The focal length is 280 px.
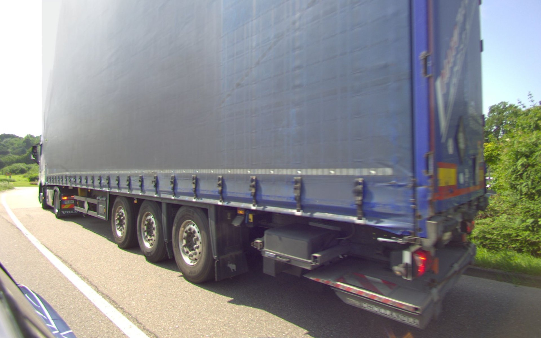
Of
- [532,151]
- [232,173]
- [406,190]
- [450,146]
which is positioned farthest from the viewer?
[232,173]

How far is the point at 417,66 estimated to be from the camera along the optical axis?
1796 mm

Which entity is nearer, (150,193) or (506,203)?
(506,203)

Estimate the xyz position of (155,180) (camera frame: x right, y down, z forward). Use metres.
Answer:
(-1.69, 0.18, 4.31)

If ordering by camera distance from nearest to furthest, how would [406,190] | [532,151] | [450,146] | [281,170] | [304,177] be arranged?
[532,151] < [450,146] < [406,190] < [304,177] < [281,170]

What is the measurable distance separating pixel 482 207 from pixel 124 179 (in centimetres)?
523

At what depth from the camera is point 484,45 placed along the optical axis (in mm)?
1553

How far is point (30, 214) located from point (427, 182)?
13461 millimetres

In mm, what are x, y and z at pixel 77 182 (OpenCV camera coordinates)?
(-4969, 384, 7416)

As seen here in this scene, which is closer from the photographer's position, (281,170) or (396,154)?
(396,154)

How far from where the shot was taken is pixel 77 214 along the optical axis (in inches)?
349

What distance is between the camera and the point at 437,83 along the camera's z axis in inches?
67.6

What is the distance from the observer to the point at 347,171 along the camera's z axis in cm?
213

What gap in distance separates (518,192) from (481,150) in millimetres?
265

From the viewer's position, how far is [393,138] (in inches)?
74.9

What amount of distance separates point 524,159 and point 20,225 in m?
11.0

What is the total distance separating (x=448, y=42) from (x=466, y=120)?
47cm

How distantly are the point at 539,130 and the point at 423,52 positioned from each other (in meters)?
0.74

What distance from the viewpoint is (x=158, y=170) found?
4.29 m

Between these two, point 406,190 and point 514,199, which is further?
point 406,190

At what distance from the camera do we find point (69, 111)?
838cm

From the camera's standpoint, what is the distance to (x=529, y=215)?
1.42 m

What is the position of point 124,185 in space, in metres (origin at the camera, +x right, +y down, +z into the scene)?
(-2.60, 0.32, 5.18)
